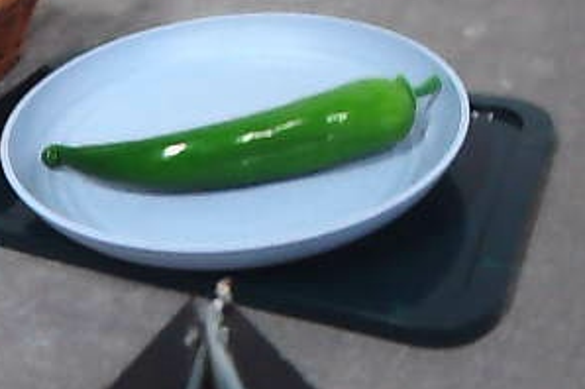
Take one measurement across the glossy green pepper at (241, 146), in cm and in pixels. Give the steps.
Physical size ≈ 13.5 cm
Opposite edges: (99, 176), (416, 110)
Size in pixels = √((416 - 99)² + (176 - 110)²) = 324 px
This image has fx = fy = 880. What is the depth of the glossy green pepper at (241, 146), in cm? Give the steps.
Depth = focal length · physical size / size in pixels = 880 · 13.5 / 324 = 36.7 cm
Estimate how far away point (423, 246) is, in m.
0.331
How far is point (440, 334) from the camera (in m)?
0.293
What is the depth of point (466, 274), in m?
0.317
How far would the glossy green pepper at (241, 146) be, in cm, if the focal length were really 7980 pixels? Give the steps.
Depth = focal length · physical size / size in pixels = 7980 · 13.5 / 324 = 332.5 cm
